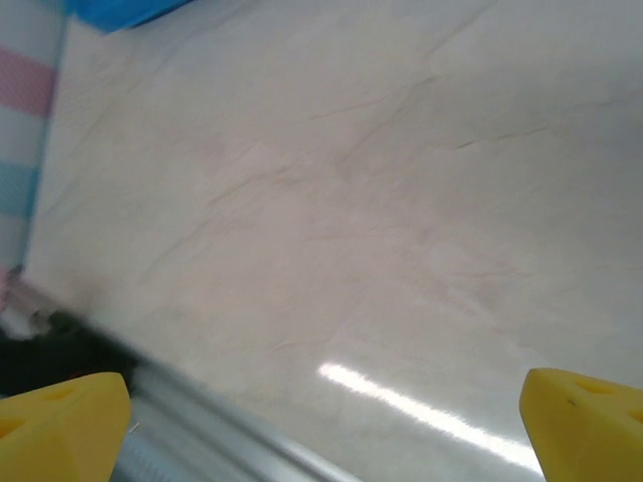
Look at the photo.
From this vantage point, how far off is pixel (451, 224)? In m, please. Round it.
About 0.25 metres.
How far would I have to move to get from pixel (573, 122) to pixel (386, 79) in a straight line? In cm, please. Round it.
Approximately 13 centimetres.
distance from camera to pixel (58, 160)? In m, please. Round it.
0.60 metres.
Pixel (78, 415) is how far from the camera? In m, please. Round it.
Somewhere near 0.08 metres.
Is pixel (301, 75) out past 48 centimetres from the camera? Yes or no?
no
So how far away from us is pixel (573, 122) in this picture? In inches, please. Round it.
Estimated at 9 inches.
